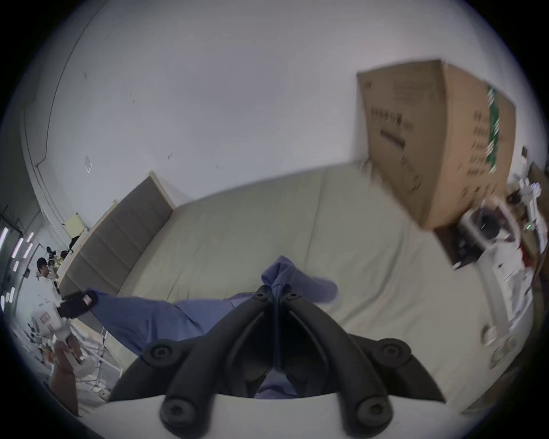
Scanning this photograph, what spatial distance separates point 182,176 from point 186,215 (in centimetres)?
30.3

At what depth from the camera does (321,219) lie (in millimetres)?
594

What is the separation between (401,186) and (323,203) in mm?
340

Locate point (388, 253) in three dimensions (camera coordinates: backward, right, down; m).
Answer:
(-0.394, 0.334, 0.100)

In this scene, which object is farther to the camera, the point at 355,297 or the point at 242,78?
the point at 242,78

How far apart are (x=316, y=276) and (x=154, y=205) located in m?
1.23

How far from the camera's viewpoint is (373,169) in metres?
0.74

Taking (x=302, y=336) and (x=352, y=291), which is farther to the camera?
(x=352, y=291)

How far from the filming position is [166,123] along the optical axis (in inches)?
31.69

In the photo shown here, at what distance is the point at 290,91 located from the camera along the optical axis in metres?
0.67

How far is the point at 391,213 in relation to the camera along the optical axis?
49.6cm

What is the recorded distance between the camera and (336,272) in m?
0.41

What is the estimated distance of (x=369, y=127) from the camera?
0.69 m

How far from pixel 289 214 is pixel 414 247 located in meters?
0.49

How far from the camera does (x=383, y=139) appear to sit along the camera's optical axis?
0.58 metres

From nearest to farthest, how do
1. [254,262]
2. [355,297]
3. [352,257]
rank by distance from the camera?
[355,297] → [352,257] → [254,262]

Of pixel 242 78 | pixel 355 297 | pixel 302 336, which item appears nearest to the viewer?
pixel 302 336

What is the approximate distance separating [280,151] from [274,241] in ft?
1.91

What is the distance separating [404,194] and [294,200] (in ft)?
1.58

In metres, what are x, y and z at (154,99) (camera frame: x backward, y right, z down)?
(-0.684, -0.803, -0.802)

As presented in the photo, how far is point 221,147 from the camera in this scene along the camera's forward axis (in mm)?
917

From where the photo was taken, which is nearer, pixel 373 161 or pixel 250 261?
pixel 250 261

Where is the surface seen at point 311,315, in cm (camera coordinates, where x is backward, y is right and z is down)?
(-7.0, 1.9, 4.8)
